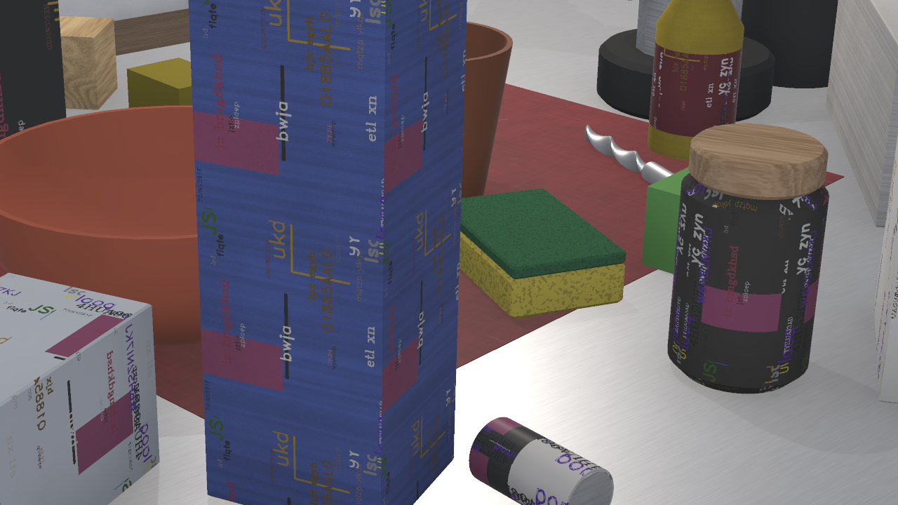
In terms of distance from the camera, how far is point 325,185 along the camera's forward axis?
1.756 ft

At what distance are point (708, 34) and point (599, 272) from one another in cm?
23.2

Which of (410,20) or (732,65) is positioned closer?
(410,20)

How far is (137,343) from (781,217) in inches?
10.17

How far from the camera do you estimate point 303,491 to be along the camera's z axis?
585 millimetres

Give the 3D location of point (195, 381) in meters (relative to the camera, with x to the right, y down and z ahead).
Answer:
(-0.107, 0.055, 0.688)

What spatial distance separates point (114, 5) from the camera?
432.0 cm

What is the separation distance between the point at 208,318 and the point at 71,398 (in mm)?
54

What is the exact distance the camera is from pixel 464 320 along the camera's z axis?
2.463 ft

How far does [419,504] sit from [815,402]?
0.187 meters

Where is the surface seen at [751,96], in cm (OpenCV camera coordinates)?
(19.0, -9.8, 102.7)

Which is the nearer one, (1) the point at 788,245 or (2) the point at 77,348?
(2) the point at 77,348

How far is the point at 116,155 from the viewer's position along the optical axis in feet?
2.623

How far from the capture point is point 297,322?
559 millimetres

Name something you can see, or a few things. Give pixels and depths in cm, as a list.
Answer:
- battery (536, 468): 58.7 cm

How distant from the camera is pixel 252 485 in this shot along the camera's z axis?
59.4 cm

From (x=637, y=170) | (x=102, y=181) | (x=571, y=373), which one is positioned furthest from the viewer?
(x=637, y=170)

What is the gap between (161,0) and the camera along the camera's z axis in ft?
14.469
